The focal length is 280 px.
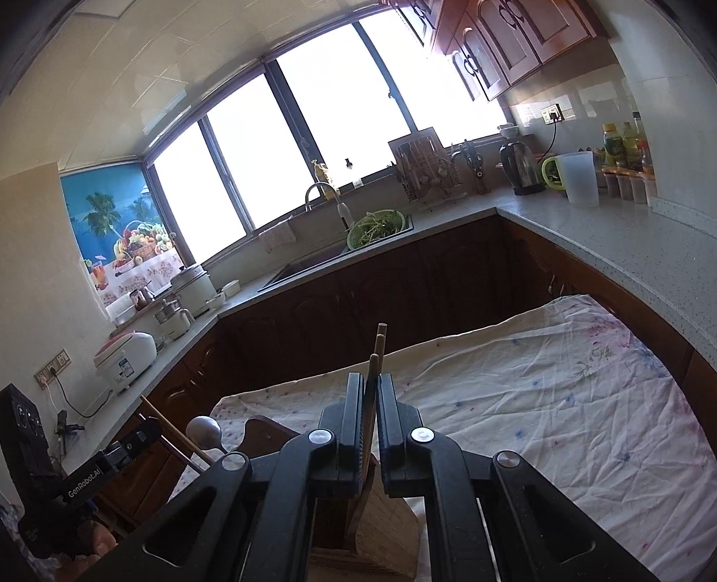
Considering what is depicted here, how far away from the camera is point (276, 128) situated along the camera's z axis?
5.439 ft

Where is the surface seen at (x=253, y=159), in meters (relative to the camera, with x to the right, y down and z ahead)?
(-0.749, -0.952, 1.765)

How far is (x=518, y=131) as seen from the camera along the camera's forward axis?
4.436 feet

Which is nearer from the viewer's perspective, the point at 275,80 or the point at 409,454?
the point at 409,454

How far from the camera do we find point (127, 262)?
1.484 metres

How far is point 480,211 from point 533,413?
908 mm

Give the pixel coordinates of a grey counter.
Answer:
[612,237]

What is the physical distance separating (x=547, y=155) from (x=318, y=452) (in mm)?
1552

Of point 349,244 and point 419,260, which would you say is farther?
point 349,244

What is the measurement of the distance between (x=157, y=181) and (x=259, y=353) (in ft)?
5.995

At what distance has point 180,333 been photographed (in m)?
1.309

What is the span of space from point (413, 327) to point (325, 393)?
0.837 metres

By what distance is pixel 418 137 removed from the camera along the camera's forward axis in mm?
1292

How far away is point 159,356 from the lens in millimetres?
1141

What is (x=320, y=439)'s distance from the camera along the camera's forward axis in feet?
0.240

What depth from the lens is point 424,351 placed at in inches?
16.75

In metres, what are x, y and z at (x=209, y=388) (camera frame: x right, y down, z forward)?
(-0.714, 0.454, 1.147)
